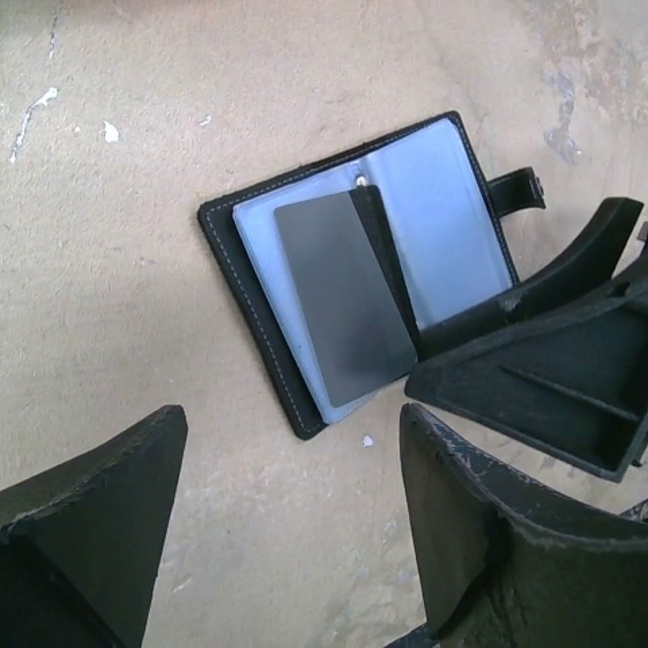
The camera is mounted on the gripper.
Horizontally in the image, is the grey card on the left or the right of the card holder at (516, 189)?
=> Left.
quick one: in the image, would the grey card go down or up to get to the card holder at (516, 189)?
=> Up.
